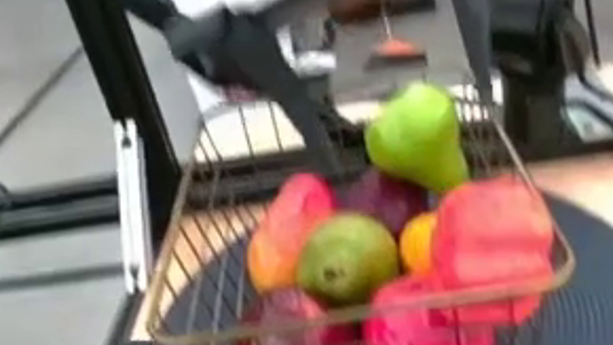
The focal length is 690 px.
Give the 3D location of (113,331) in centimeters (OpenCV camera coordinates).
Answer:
(-15.5, 12.8, 54.2)

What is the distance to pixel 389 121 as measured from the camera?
505 mm

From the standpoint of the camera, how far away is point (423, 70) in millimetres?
2763

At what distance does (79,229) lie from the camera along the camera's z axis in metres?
0.684

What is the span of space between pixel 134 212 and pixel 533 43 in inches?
14.45

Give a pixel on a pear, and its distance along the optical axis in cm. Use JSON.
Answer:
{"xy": [413, 136], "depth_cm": 49.6}

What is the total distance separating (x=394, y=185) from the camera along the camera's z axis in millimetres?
521

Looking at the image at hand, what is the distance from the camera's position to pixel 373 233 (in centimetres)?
45.2

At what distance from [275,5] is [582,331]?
0.289 meters

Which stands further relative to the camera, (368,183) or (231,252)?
(231,252)

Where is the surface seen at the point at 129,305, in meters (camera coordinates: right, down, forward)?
(-0.147, 0.112, 0.565)

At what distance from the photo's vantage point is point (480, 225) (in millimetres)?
339

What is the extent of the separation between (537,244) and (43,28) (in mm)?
4280

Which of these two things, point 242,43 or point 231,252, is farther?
point 231,252

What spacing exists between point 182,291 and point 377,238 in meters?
0.194

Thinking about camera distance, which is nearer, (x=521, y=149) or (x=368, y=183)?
(x=368, y=183)

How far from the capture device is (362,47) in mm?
3086

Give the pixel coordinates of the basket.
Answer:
(366, 318)

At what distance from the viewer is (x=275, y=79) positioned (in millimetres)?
329
